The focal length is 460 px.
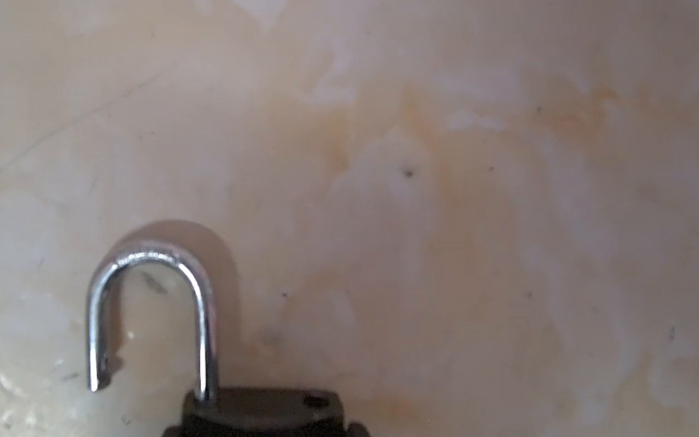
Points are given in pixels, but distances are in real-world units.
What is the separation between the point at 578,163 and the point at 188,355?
0.302 feet

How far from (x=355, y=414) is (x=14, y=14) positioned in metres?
0.104

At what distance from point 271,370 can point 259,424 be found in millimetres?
14

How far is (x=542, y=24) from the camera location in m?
0.106

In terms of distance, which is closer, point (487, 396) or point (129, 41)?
point (129, 41)

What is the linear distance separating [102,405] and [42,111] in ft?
0.189

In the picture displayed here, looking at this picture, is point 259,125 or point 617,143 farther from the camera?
point 617,143

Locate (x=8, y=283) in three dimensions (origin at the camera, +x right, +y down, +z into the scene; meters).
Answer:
(-0.068, 0.013, 0.081)

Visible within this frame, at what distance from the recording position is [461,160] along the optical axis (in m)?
0.105

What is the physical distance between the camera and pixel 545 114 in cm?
10.8

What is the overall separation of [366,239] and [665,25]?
7.7 cm

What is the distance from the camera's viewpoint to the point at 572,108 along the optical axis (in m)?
0.110

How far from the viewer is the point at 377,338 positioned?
104mm

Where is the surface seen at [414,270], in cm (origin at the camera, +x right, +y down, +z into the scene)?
(1.3, 1.0, 10.5)

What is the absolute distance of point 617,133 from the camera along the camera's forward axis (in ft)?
0.373

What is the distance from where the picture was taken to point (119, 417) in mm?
91

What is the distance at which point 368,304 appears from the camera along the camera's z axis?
0.337ft

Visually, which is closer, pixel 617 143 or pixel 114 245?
pixel 114 245

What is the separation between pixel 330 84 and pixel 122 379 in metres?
0.072

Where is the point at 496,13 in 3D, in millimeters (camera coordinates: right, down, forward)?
(29, -40, 102)

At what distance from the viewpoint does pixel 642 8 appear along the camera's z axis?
0.366 ft
